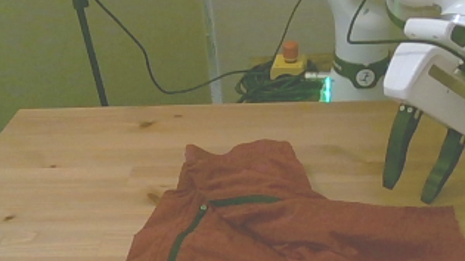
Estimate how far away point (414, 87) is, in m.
0.655
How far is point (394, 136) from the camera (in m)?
0.693
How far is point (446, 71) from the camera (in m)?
0.689
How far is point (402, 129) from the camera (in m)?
0.686
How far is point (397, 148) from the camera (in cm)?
68.8
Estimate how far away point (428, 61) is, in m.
0.657
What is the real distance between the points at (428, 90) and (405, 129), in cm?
5.2
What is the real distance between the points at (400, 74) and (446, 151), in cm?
15.0
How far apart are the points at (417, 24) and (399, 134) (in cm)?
13.2
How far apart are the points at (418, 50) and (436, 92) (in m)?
0.060
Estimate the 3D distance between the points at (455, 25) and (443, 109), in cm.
10.2
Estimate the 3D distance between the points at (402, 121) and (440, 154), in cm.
10.1
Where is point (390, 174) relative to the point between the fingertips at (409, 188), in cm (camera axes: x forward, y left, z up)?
-3.2, 3.1, 1.8
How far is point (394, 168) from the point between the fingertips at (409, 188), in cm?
5.1
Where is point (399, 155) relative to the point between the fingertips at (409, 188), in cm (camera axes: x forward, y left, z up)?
-3.9, 2.1, 4.2
